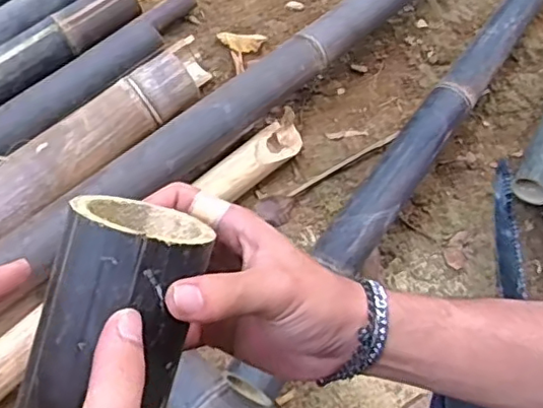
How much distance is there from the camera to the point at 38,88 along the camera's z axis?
40.04 inches

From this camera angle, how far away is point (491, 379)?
32.9 centimetres

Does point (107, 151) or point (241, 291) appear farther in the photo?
point (107, 151)

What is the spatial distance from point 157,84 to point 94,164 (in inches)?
6.26

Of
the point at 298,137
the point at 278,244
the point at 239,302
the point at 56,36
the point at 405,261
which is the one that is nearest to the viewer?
the point at 239,302

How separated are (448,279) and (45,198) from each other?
0.592 m

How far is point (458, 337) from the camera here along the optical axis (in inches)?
12.81

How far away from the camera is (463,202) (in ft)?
3.037

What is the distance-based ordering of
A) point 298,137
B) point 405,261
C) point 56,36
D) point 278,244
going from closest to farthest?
point 278,244 < point 405,261 < point 298,137 < point 56,36

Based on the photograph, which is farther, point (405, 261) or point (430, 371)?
point (405, 261)

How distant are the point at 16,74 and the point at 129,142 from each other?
26.6cm

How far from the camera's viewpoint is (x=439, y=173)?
37.60 inches

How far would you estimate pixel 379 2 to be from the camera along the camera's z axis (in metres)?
0.988

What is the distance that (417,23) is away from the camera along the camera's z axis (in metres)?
1.119

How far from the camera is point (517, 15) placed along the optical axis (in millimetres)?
1002

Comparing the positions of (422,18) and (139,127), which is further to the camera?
(422,18)

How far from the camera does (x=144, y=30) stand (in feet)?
3.389

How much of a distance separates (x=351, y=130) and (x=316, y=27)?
0.589 feet

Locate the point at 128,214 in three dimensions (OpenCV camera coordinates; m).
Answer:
(-0.072, 0.005, 0.317)

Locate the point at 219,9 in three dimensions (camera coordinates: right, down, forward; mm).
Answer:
(-102, -388, 1194)

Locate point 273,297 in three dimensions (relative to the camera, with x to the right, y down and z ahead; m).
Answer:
(0.002, 0.043, 0.283)

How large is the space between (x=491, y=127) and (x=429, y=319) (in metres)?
0.757

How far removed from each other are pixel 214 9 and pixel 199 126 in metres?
0.429
